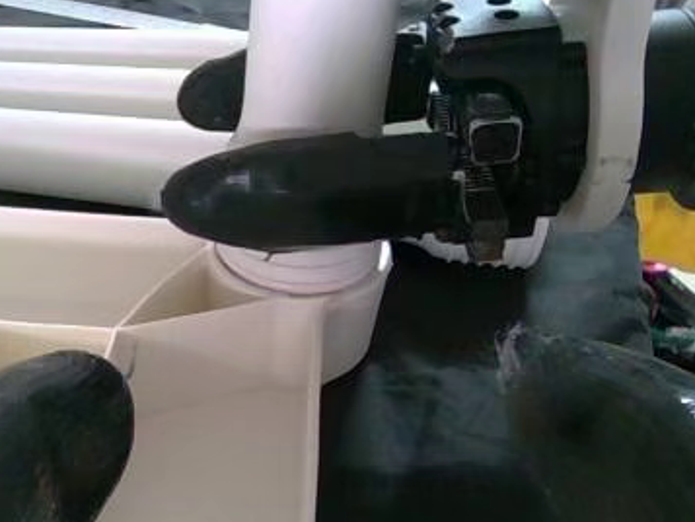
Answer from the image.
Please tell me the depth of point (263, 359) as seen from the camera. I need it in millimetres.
220 mm from the camera.

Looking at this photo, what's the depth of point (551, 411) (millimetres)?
I'd estimate 91 mm.

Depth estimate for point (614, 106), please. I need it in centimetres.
That's 19.6 cm.

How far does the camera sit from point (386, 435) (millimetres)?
Depth: 233 mm.

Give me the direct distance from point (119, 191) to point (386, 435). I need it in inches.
About 5.5 in, straight-line.

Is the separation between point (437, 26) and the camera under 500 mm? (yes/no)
Yes

